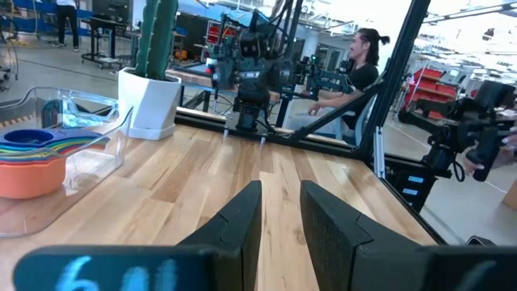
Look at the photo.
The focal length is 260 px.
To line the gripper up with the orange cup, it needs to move 30.4 centimeters to the left.
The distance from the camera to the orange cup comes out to 32.8 centimeters.
